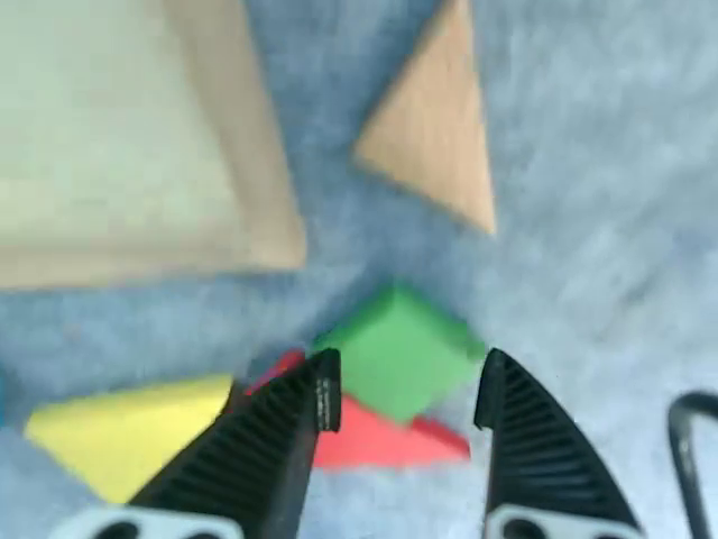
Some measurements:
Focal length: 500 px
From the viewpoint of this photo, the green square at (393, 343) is 5.0 inches away.
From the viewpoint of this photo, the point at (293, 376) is 4.3 inches away.
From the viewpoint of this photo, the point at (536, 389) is 4.2 inches away.
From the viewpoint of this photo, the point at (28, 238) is 4.6 inches away.
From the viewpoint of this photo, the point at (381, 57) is 3.5 inches away.
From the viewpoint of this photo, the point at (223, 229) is 4.4 inches away.
